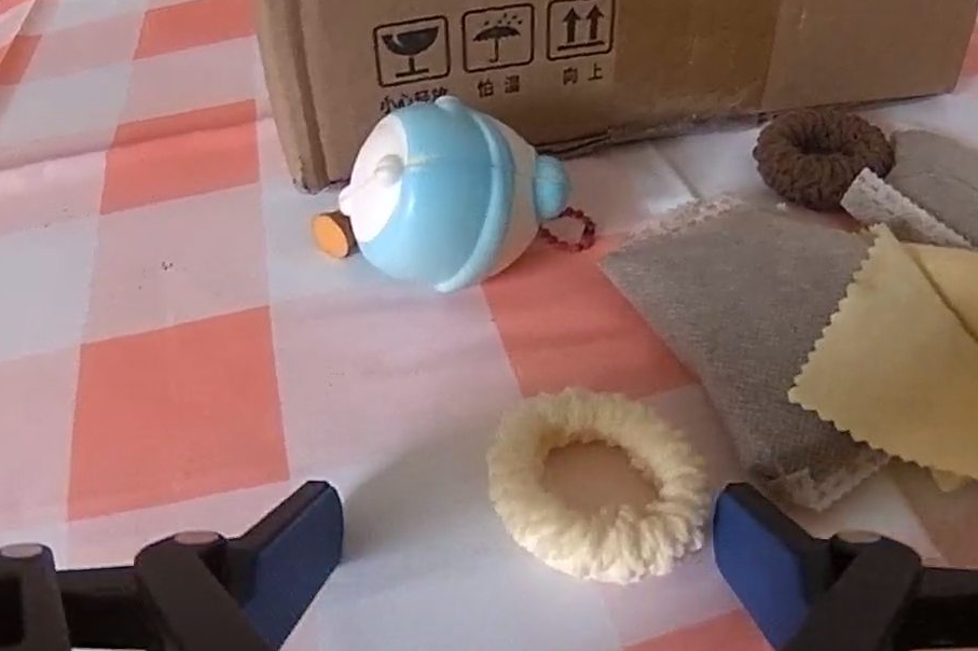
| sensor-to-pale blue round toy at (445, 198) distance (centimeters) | 18.1 |
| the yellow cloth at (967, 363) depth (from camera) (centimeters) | 15.8 |
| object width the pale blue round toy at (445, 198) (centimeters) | 4.7 |
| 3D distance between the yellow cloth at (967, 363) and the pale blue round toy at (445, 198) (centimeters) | 12.3 |
